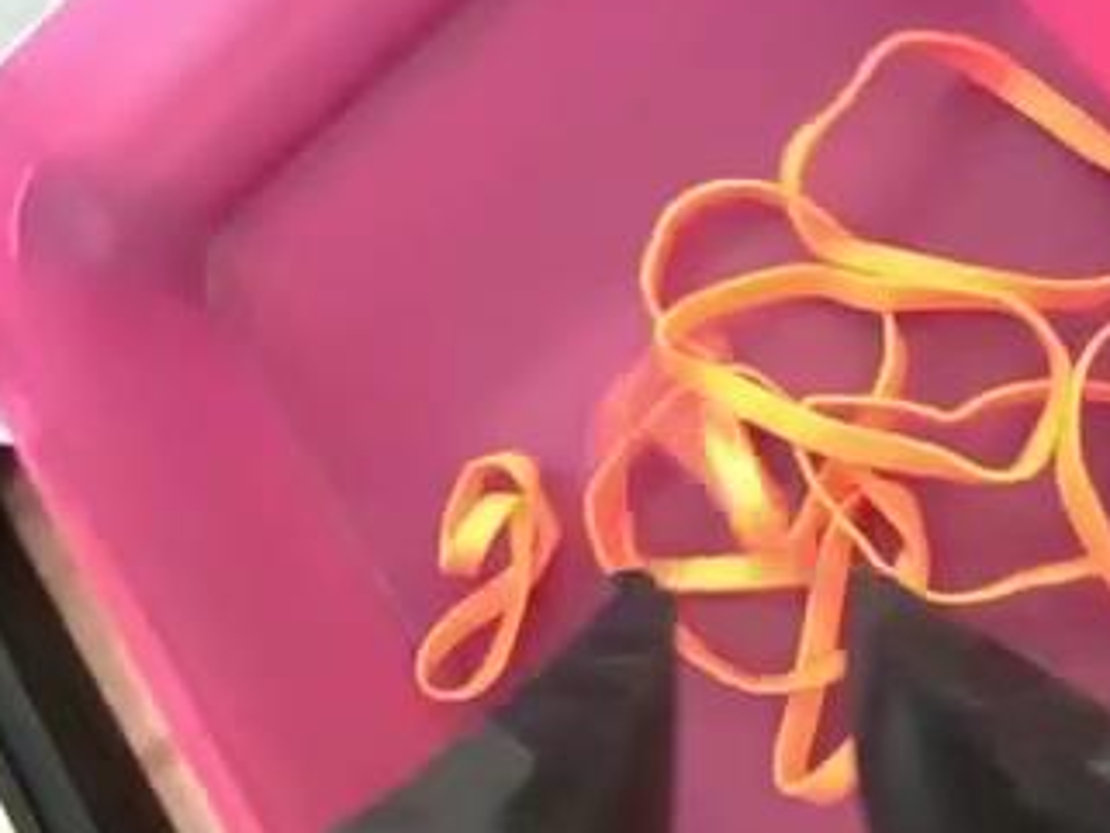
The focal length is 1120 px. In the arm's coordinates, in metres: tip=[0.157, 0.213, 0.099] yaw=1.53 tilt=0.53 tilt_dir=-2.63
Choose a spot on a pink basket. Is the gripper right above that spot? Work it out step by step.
Pink basket: at (485, 12)
Where the gripper would land: (881, 578)
Offset right in the image ≈ -0.077 m
Offset up in the image ≈ 0.116 m
Image right, in the arm's axes = (cos(yaw), sin(yaw)) = (cos(1.53), sin(1.53)) = (0.041, 0.999)
Image up, in the arm's axes = (-sin(yaw), cos(yaw)) = (-0.999, 0.041)
Move = offset right × image right + offset up × image up = -0.077 × (0.041, 0.999) + 0.116 × (-0.999, 0.041) = (-0.119, -0.072) m
Goal = tip + move = (0.157, 0.213) + (-0.119, -0.072) = (0.038, 0.141) m
Length of the move = √((-0.119)² + (-0.072)²) = 0.139 m
Lined up (within 0.02 m)? 0.139 ≥ 0.02, so no
